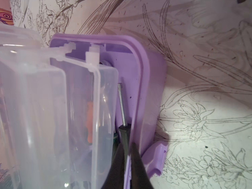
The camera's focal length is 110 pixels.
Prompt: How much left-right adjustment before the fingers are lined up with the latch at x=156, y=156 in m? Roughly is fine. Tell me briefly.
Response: About 0.04 m right.

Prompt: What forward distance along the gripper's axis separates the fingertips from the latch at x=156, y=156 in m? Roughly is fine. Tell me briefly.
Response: The latch at x=156, y=156: 0.03 m.

